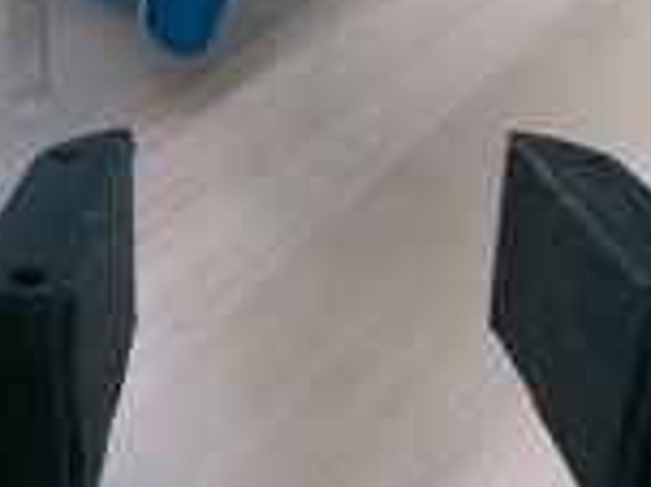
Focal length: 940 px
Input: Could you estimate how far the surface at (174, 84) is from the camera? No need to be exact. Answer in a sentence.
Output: Its depth is about 10 inches.
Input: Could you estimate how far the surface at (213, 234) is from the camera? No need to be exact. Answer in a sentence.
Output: Its depth is about 9 inches.
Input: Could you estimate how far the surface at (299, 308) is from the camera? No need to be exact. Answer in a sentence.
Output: Its depth is about 9 inches.
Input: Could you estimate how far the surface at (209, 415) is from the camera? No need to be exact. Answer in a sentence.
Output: Its depth is about 8 inches.
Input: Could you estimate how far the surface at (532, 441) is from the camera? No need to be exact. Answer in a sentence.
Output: Its depth is about 8 inches.
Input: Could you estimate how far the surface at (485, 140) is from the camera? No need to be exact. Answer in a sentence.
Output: Its depth is about 10 inches.
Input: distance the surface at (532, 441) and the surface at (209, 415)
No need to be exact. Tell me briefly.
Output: Approximately 3 inches.
